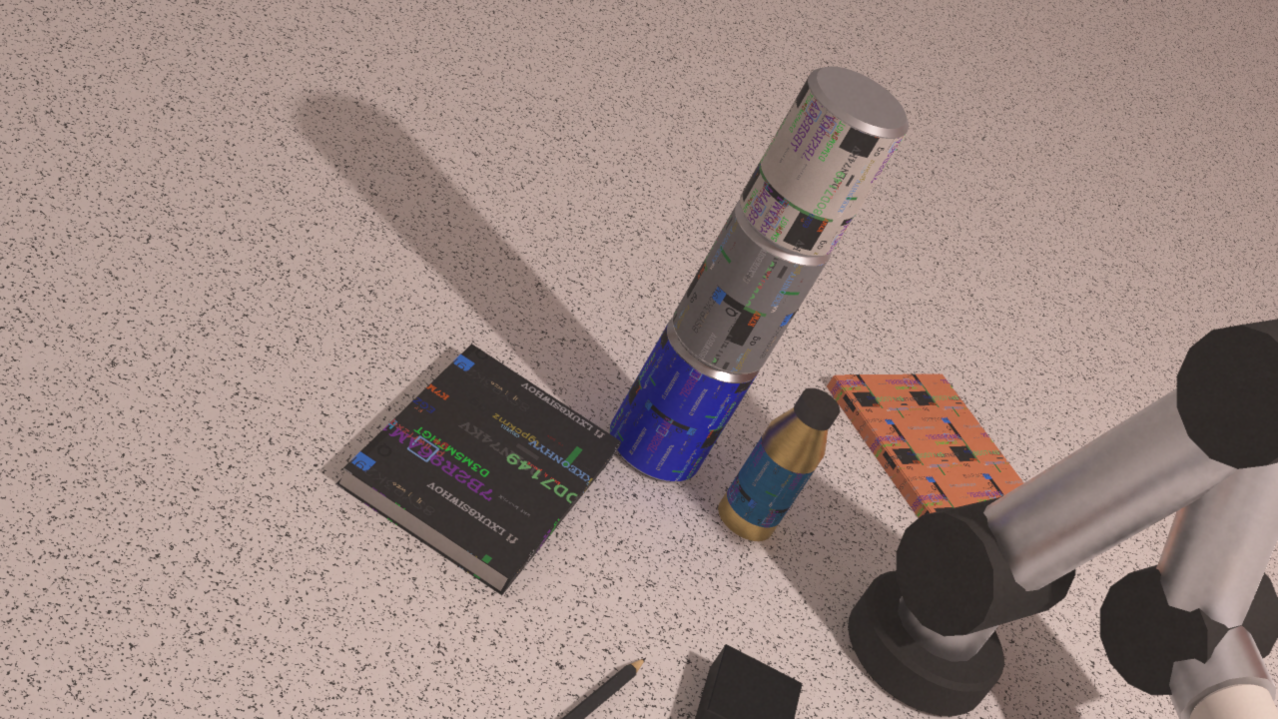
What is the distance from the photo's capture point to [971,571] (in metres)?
1.321

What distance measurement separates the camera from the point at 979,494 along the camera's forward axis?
1.595 metres

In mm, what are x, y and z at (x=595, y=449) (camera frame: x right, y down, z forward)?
(-31, 65, 1421)

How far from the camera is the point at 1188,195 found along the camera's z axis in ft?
7.450

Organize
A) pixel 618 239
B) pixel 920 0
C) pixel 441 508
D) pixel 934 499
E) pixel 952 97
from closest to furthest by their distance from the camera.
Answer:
pixel 441 508
pixel 934 499
pixel 618 239
pixel 952 97
pixel 920 0

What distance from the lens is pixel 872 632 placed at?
1381mm

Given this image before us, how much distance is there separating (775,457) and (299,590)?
14.37 inches

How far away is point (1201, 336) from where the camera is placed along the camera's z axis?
2.013m

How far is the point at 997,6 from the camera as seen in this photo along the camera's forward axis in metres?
2.459

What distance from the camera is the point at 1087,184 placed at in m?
2.174

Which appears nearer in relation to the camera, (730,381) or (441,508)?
(441,508)

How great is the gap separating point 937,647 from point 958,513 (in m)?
0.104

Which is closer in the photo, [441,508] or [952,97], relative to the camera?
[441,508]

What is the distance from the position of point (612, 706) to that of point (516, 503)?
162mm

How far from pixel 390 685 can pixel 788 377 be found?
54.6 centimetres

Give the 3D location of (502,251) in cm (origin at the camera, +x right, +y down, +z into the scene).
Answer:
(-10.9, -8.7, 159.0)

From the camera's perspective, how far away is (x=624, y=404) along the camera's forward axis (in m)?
1.450
